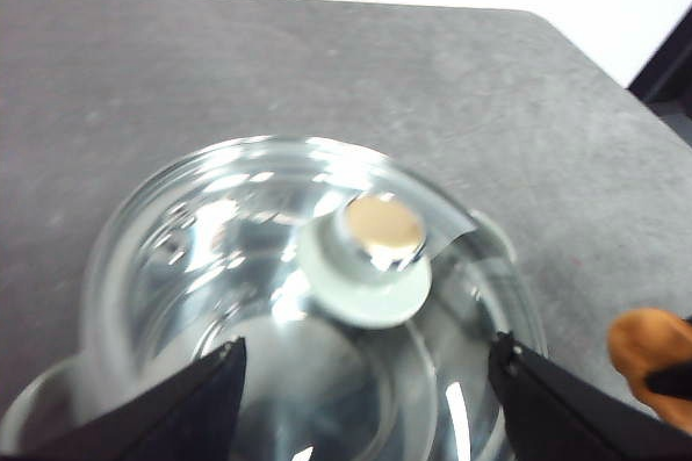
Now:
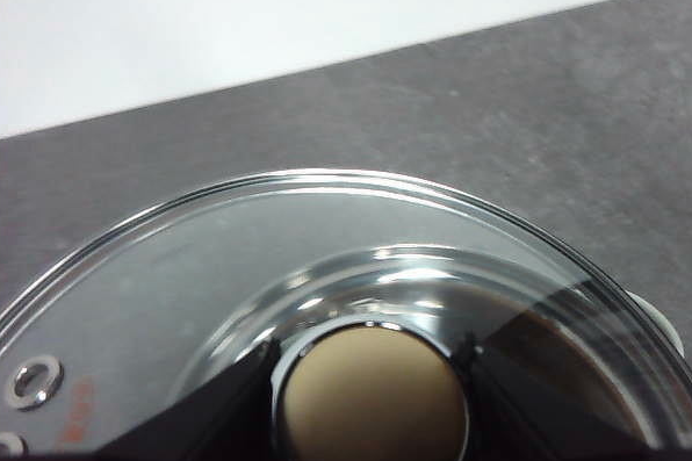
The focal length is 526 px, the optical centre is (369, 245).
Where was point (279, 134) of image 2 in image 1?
[157, 48]
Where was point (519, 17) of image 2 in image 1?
[390, 2]
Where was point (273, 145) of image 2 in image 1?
[150, 58]
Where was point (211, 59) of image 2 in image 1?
out of view
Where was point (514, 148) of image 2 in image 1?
[382, 111]
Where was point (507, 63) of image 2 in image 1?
[379, 38]
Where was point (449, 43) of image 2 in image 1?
[329, 6]
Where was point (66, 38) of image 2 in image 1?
out of view
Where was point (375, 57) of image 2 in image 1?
out of view
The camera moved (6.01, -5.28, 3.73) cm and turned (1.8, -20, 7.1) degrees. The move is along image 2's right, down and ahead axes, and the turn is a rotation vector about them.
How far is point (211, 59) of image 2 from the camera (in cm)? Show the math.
In image 1: out of view, so can't triangulate
Depth ≈ 64.4 cm
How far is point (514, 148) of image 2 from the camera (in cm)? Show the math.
In image 1: (382, 111)
Lens distortion: small
Without the rotation = (382, 111) rotated by (-1.8, 20, -7.1) degrees = (557, 108)
Disparity in x = 557 − 514 = 43 px
Pixels from centre = 557 − 369 = 188 px
Depth = (focal length × move right − pixels from centre × move ahead) / disparity = (526 × 6.01 − 188 × 3.73) / 43 = (3161.26 − 701.24) / 43 = 2460.02 / 43 = 57.2 cm
